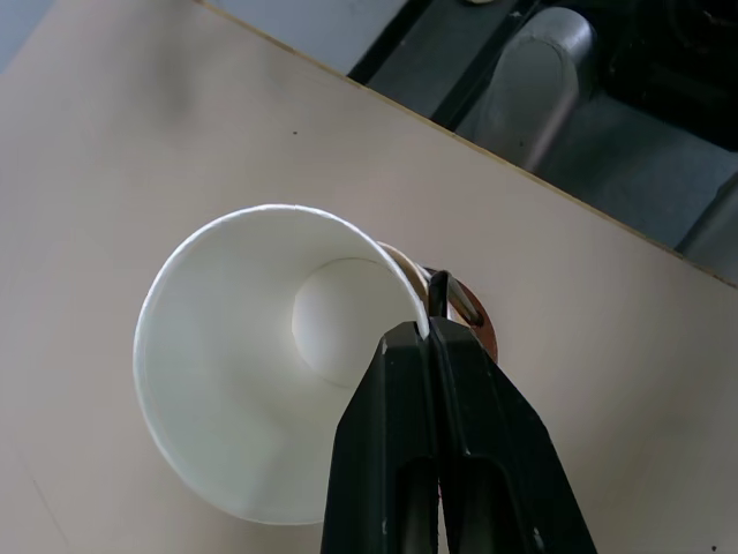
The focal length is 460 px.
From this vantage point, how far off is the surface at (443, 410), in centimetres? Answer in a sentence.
Along the camera's viewing axis, the surface at (443, 410) is 6.8 centimetres out.
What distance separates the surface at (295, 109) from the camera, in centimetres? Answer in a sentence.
From the viewpoint of this photo, the surface at (295, 109) is 33.1 centimetres away.
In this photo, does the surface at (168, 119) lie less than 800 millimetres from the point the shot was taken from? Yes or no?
Yes
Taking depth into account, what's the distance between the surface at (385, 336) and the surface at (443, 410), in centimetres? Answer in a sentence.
From the surface at (385, 336) to the surface at (443, 410) it is 2.0 centimetres.
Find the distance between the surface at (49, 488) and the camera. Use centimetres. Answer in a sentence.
In this image, the depth of the surface at (49, 488) is roughly 33.7 centimetres.
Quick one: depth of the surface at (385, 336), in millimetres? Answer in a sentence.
The camera is separated from the surface at (385, 336) by 85 millimetres.
